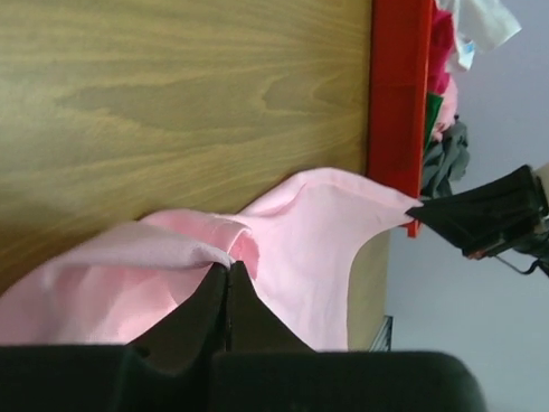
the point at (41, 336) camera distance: 0.17 metres
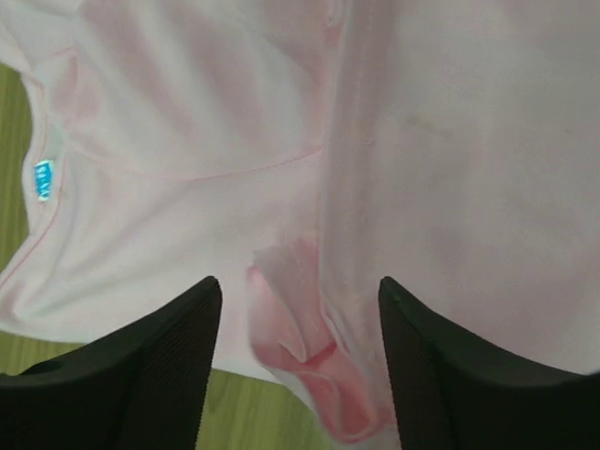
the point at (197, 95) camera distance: 0.23 metres
